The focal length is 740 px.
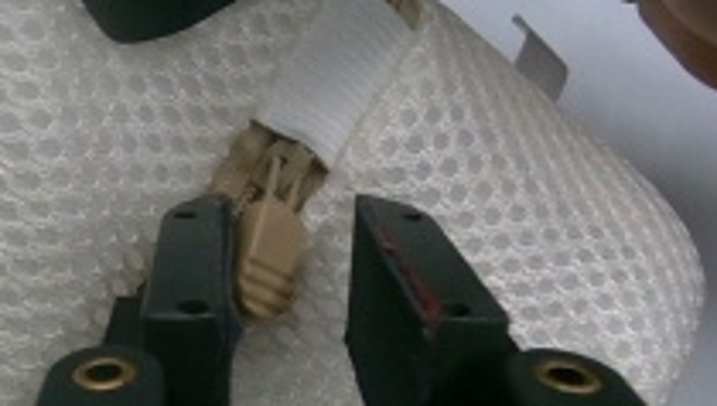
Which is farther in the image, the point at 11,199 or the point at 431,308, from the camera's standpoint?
the point at 11,199

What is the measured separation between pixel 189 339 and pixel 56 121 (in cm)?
5.5

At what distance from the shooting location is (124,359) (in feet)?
0.223

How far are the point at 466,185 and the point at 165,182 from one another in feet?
0.165

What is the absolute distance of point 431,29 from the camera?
0.434 feet

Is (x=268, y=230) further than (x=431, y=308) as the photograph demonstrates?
Yes

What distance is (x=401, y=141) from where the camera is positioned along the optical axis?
12.7 centimetres

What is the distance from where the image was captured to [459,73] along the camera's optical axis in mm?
133

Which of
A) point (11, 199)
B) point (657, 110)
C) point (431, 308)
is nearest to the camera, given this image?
point (431, 308)

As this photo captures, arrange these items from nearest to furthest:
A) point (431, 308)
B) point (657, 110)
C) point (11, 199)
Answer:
1. point (431, 308)
2. point (11, 199)
3. point (657, 110)

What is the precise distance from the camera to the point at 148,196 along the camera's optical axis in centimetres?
11.8

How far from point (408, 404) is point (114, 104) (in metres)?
0.067

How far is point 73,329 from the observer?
0.375 feet

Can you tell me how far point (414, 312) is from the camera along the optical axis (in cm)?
7.7

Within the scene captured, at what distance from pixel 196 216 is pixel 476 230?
53mm

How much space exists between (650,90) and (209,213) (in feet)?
0.591

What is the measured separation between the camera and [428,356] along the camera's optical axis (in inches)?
2.85

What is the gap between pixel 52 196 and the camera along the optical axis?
0.111 metres

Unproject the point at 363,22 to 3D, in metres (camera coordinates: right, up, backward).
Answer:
(0.000, 0.030, -0.127)

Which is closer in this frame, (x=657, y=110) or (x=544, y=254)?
(x=544, y=254)

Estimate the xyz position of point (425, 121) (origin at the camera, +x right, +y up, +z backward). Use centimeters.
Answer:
(1.0, 1.4, -12.9)

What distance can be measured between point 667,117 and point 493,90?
0.118 metres

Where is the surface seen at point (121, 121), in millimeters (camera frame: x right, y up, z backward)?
(-38, 13, -114)
